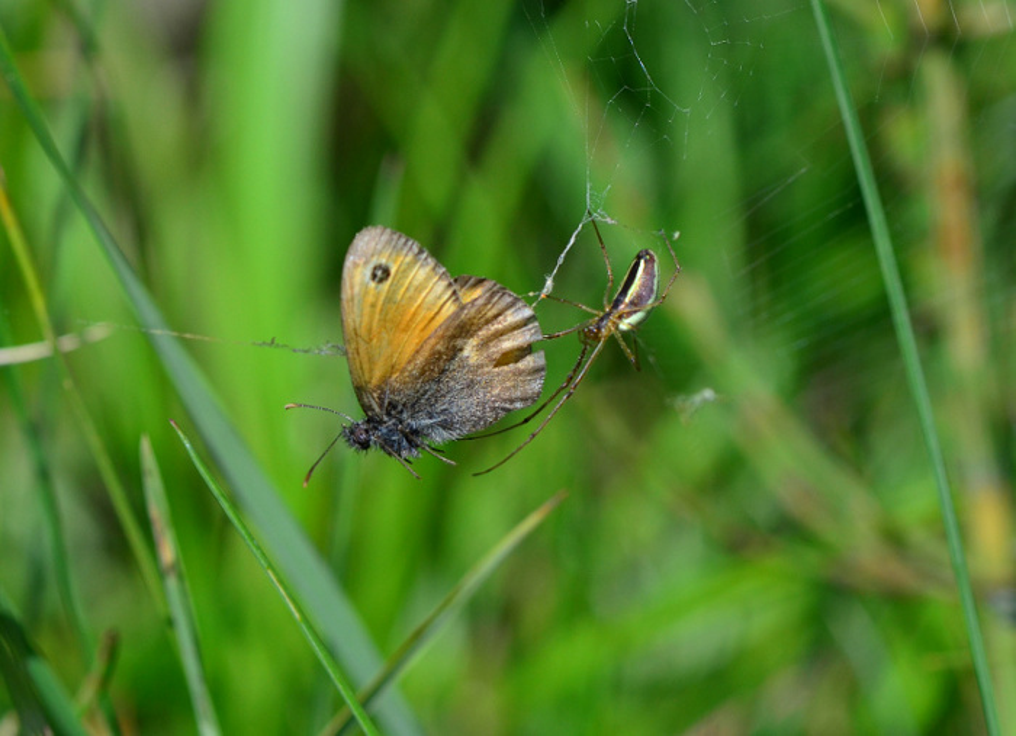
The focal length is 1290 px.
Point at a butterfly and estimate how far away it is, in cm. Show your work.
Position in the image: (428, 349)
Endpoints: (362, 230), (478, 430)
Size in pixels = sqrt((478 - 362)**2 + (430 - 230)**2) = 231 px
True size ~ 2.0 cm
Distance from the camera = focal length * true size / size in pixels = 1290 * 2.0 / 231 = 11.2 cm
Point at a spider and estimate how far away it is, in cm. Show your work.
Position in the image: (601, 328)
Endpoints: (485, 473), (668, 238)
Size in pixels = sqrt((668 - 485)**2 + (473 - 238)**2) = 298 px
True size ~ 2.6 cm
Distance from the camera = focal length * true size / size in pixels = 1290 * 2.6 / 298 = 11.3 cm
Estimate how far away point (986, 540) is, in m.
0.141
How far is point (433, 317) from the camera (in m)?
0.110
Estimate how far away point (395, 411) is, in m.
0.114
